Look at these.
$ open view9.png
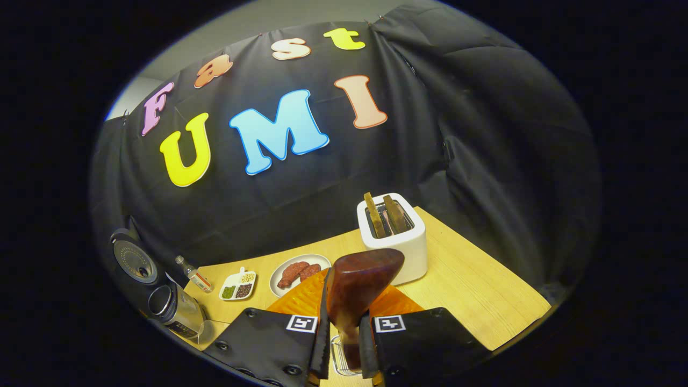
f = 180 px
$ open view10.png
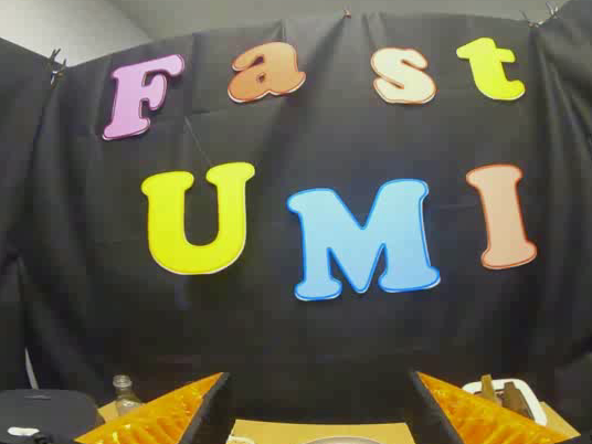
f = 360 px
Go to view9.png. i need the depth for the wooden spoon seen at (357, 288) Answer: Approximately 6.5cm.
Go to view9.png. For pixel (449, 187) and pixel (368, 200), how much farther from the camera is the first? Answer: Depth difference is 38.1cm.
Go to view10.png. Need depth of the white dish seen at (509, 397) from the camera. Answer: Somewhere near 42.0cm.
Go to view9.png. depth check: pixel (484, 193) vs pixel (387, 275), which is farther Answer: Pixel (484, 193) is further.
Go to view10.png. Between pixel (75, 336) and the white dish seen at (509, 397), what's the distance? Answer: It's about 109.8cm.
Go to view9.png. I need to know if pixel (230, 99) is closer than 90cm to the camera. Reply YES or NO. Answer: YES
